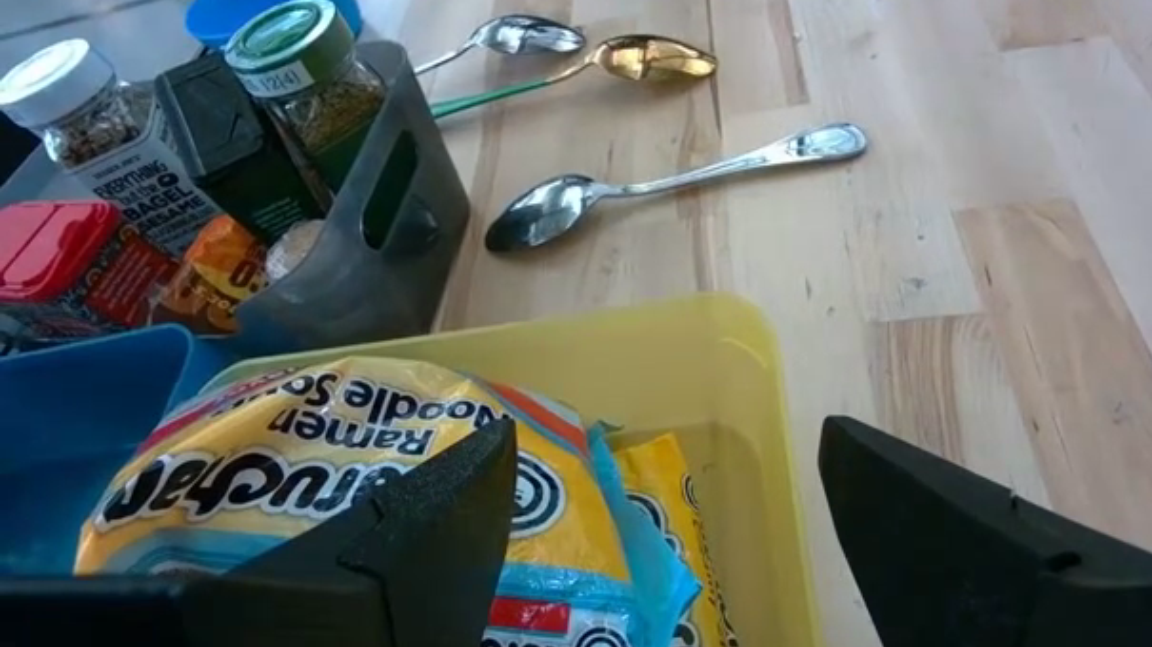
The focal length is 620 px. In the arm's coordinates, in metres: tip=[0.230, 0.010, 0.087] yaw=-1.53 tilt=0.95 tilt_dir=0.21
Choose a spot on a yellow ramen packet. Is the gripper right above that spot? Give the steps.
Yellow ramen packet: at (716, 646)
Going straight down, the gripper lands at: (728, 571)
Error right in the image ≈ -0.003 m
Error up in the image ≈ -0.024 m
Image right, in the arm's axes = (cos(yaw), sin(yaw)) = (cos(-1.53), sin(-1.53)) = (0.041, -0.999)
Image up, in the arm's axes = (-sin(yaw), cos(yaw)) = (0.999, 0.041)
Move = error right × image right + error up × image up = -0.003 × (0.041, -0.999) + (-0.024) × (0.999, 0.041) = (-0.024, 0.002) m
Goal = tip + move = (0.230, 0.010) + (-0.024, 0.002) = (0.206, 0.012) m
Distance to move = √((-0.024)² + 0.002²) = 0.024 m
Lined up (within 0.02 m)? 0.024 ≥ 0.02, so no
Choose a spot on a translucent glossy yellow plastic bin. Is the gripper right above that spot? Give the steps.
Translucent glossy yellow plastic bin: at (657, 366)
Going straight down, the gripper lands at: (728, 571)
Error right in the image ≈ -0.013 m
Error up in the image ≈ 0.055 m
Image right, in the arm's axes = (cos(yaw), sin(yaw)) = (cos(-1.53), sin(-1.53)) = (0.041, -0.999)
Image up, in the arm's axes = (-sin(yaw), cos(yaw)) = (0.999, 0.041)
Move = error right × image right + error up × image up = -0.013 × (0.041, -0.999) + 0.055 × (0.999, 0.041) = (0.054, 0.015) m
Goal = tip + move = (0.230, 0.010) + (0.054, 0.015) = (0.284, 0.025) m
Distance to move = √(0.054² + 0.015²) = 0.056 m
Lined up (within 0.02 m)? 0.056 ≥ 0.02, so no
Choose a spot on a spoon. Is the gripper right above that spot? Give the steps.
Spoon: at (543, 214)
Going straight down, the gripper lands at: (728, 571)
Error right in the image ≈ -0.068 m
Error up in the image ≈ 0.163 m
Image right, in the arm's axes = (cos(yaw), sin(yaw)) = (cos(-1.53), sin(-1.53)) = (0.041, -0.999)
Image up, in the arm's axes = (-sin(yaw), cos(yaw)) = (0.999, 0.041)
Move = error right × image right + error up × image up = -0.068 × (0.041, -0.999) + 0.163 × (0.999, 0.041) = (0.160, 0.075) m
Goal = tip + move = (0.230, 0.010) + (0.160, 0.075) = (0.390, 0.085) m
Distance to move = √(0.160² + 0.075²) = 0.177 m
Lined up (within 0.02 m)? 0.177 ≥ 0.02, so no
